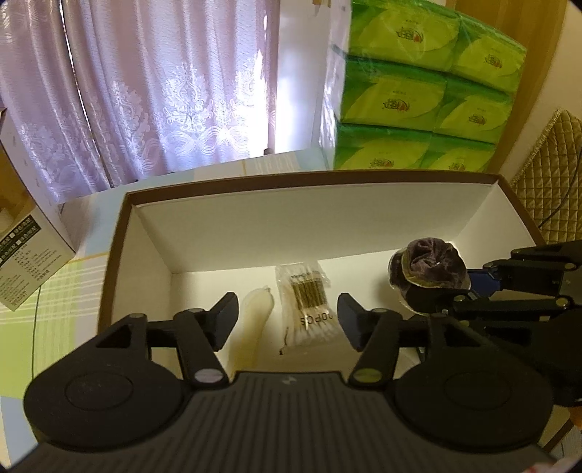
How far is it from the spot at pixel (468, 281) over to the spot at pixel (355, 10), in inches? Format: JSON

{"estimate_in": 10.1}

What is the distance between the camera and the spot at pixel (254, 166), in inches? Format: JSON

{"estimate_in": 14.4}

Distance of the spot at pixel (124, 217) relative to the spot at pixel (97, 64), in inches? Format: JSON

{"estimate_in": 41.6}

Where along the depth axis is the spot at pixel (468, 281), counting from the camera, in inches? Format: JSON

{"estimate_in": 6.0}

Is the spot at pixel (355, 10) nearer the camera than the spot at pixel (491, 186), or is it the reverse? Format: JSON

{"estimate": "spot at pixel (355, 10)"}

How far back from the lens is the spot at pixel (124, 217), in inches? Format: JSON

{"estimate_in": 6.4}

